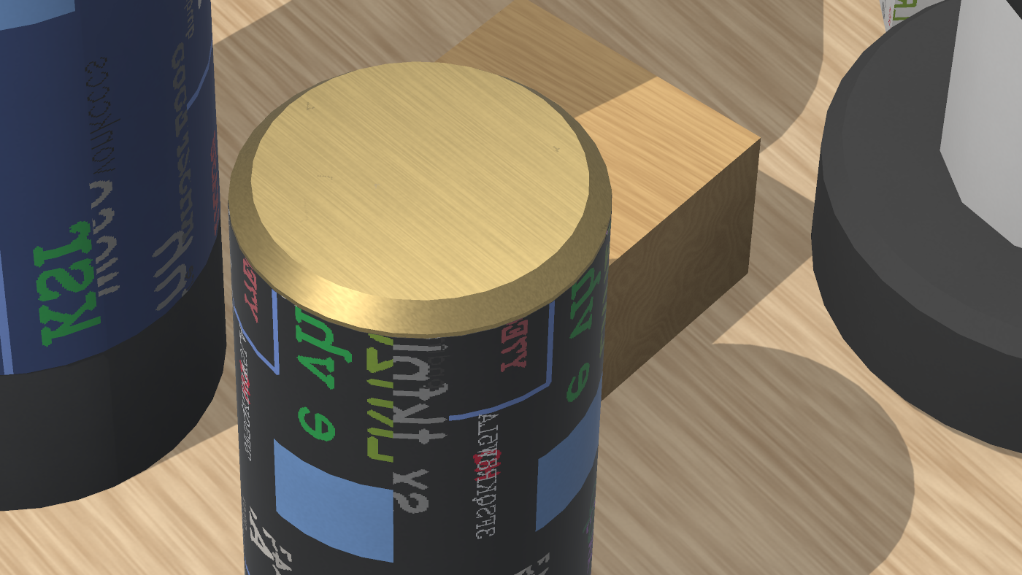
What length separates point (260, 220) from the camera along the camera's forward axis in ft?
2.14

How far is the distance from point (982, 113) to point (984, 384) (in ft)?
0.18

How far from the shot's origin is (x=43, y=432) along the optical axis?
0.75 meters

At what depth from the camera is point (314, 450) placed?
26.31 inches

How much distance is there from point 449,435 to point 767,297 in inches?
6.54

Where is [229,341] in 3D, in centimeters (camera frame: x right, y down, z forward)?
(-5.8, 1.1, 79.8)

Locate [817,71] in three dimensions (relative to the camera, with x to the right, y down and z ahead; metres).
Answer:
(0.068, -0.048, 0.858)

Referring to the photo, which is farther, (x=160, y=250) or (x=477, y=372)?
(x=160, y=250)

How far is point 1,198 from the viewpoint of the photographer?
2.303 ft

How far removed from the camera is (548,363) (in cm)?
65.7

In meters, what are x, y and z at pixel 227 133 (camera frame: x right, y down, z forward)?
(-0.062, -0.034, 0.840)

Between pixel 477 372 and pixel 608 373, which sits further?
pixel 608 373

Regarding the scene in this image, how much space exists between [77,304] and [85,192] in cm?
2.9

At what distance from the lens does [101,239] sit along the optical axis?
0.72 m

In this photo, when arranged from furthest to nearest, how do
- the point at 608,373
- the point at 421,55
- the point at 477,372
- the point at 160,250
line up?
the point at 421,55, the point at 608,373, the point at 160,250, the point at 477,372

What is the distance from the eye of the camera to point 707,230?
78.7 cm

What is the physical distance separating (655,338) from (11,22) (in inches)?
7.03

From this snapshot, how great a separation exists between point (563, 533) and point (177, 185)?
0.10 meters

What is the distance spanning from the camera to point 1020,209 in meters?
0.77

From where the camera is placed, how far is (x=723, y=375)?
0.79 metres

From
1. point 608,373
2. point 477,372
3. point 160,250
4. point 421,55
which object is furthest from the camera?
point 421,55

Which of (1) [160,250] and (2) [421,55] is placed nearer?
(1) [160,250]

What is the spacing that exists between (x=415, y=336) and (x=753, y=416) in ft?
0.53
